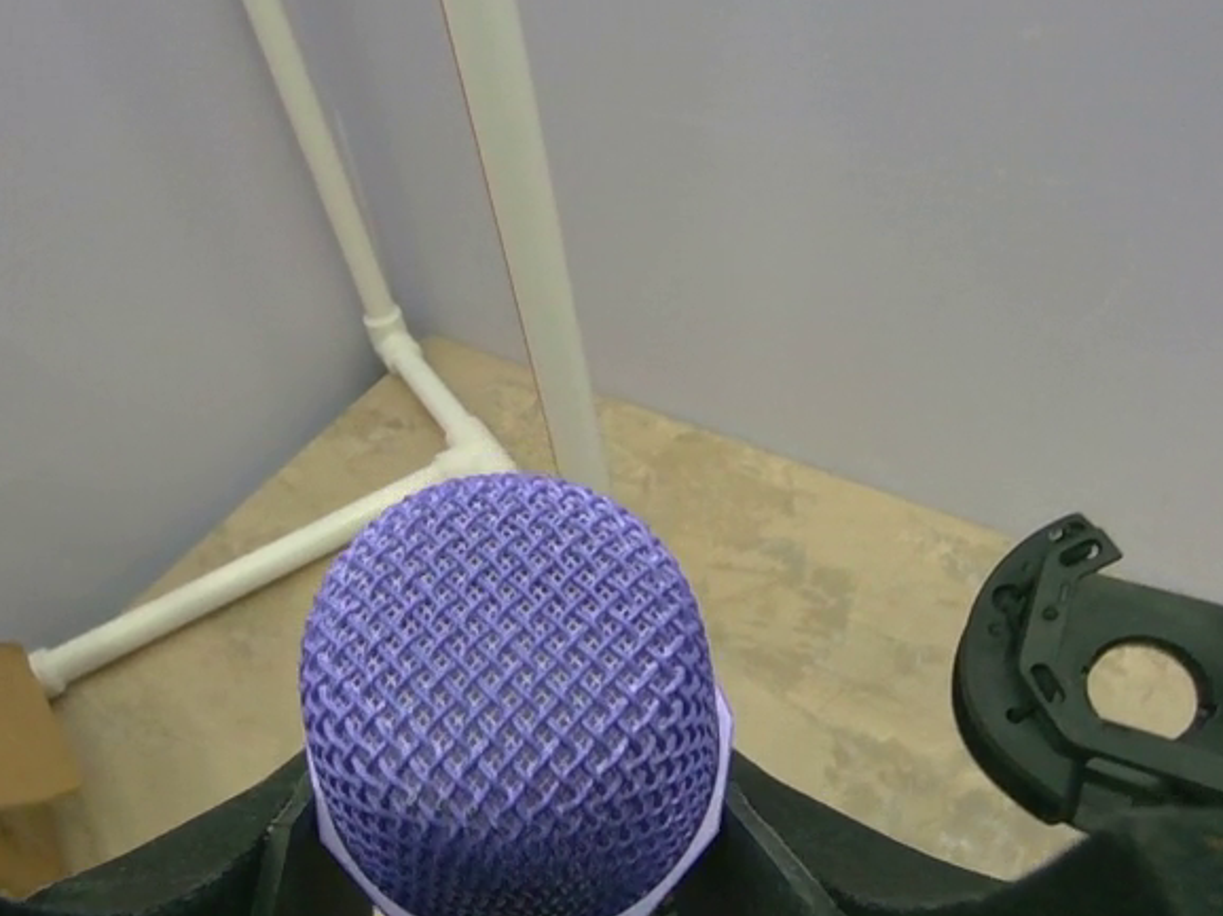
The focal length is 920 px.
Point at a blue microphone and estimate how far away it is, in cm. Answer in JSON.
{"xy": [519, 724], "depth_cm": 8.6}
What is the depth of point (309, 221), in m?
0.728
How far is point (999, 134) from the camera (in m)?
0.434
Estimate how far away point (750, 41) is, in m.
0.481
